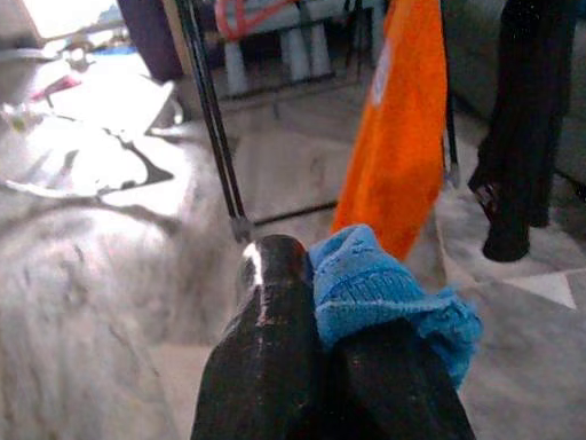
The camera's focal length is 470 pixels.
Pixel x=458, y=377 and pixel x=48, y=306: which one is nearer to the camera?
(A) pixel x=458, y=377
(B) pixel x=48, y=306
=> A
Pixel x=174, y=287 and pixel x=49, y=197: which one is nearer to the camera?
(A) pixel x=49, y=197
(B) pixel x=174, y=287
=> B
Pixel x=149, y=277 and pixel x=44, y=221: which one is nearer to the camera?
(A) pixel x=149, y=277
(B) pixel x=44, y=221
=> A
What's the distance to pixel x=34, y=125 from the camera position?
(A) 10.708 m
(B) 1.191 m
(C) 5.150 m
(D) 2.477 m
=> B
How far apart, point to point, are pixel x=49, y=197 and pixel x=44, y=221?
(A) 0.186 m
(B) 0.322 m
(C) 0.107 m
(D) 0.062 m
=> C
